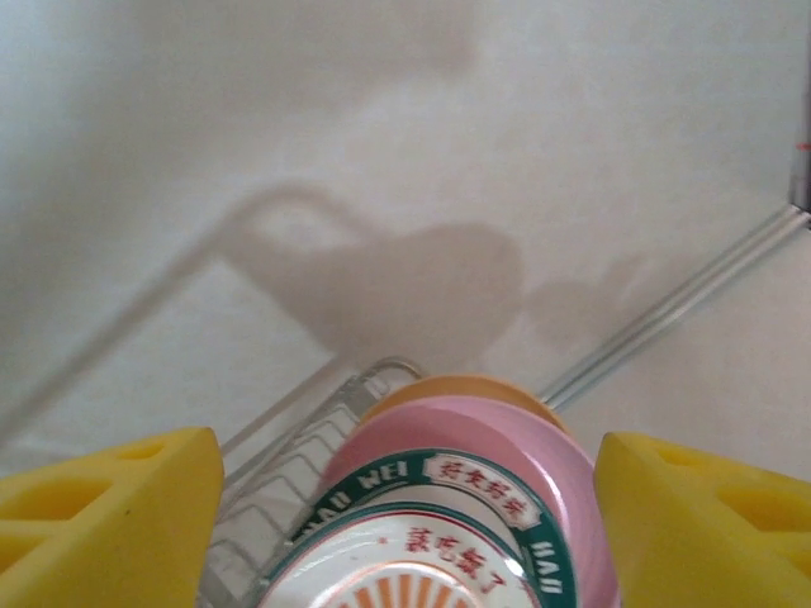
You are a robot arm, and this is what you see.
**Question:** Would the gripper still be short of the pink plate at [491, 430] after advancing 30 centimeters in the direction it points?
**Answer:** no

**Question:** how far left-right is the pink plate relative to the hand
**Answer:** 5.2 centimeters right

